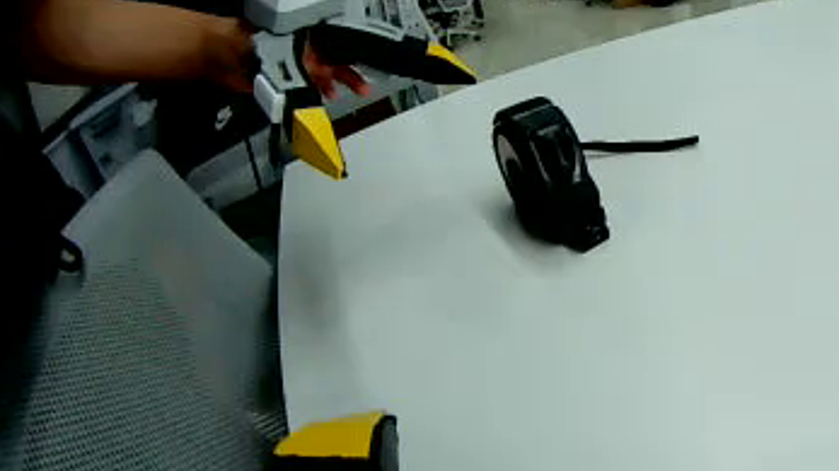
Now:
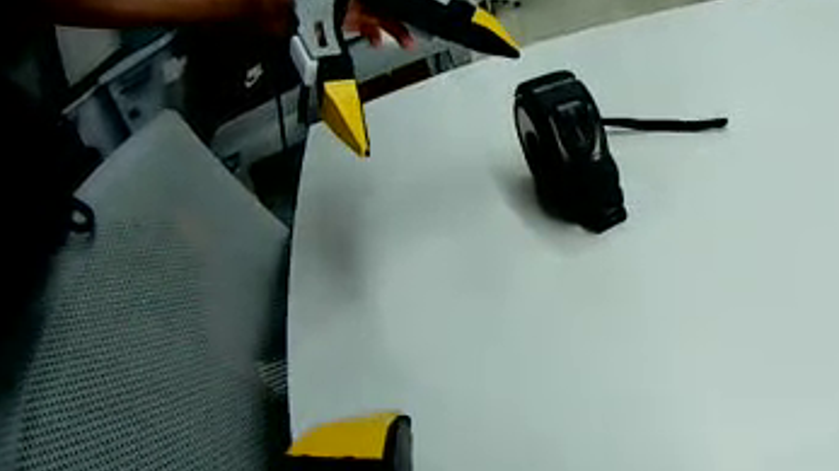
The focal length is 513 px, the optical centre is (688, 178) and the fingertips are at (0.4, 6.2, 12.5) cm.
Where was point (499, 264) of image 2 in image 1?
[483, 288]
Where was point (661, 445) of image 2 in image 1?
[659, 450]
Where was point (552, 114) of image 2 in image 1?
[533, 139]
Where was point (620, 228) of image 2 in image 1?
[603, 247]
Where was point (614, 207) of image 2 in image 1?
[598, 226]
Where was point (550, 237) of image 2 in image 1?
[533, 260]
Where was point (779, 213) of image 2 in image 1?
[757, 223]
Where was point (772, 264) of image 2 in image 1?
[754, 271]
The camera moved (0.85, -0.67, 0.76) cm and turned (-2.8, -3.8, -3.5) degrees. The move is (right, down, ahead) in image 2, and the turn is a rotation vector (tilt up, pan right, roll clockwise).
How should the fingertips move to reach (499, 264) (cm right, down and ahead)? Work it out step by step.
In image 1: (483, 288)
Lens distortion: too large to triangulate
Estimated depth ≈ 30.1 cm
Right of the camera ≈ -11.8 cm
Down from the camera ≈ 5.4 cm
Offset = (right, down, depth) - fingertips = (-11.8, 5.4, 30.1) - (0.4, 6.2, 12.5) = (-12.2, -0.8, 17.6) cm
Between the fingers? no
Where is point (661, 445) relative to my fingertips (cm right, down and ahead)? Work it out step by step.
In image 1: (659, 450)
Lens distortion: large, but it mostly cancels out here
Corrected for the turn = (659, 450) rotated by (2.8, 3.8, 3.5) degrees = (678, 417)
Disparity in y = 417 - 445 = -28 px
Pixels from centre = 417 - 178 = 239 px
Depth = (focal length × move down - pixels from centre × move ahead) / disparity = (513 × (-0.67) - 239 × 0.76) / (-28) = (-343.71 - 181.64) / (-28) = -525.35 / (-28) = 18.8 cm
Right of the camera ≈ -1.1 cm
Down from the camera ≈ 10.9 cm
Offset = (right, down, depth) - fingertips = (-1.1, 10.9, 18.8) - (0.4, 6.2, 12.5) = (-1.5, 4.7, 6.3) cm
Between the fingers? no
